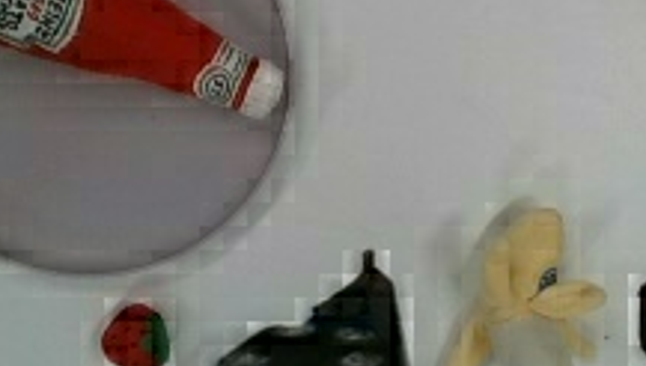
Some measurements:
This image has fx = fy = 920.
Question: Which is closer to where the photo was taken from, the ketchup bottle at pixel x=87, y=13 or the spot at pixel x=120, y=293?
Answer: Going with the ketchup bottle at pixel x=87, y=13.

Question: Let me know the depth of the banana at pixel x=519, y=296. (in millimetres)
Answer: 561 millimeters, roughly.

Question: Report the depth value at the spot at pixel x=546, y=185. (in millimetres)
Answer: Depth: 565 millimeters.

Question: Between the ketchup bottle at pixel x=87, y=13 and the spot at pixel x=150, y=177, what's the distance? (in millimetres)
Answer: Estimated: 115 millimeters.

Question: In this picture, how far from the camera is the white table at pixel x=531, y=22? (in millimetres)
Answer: Close to 562 millimeters.

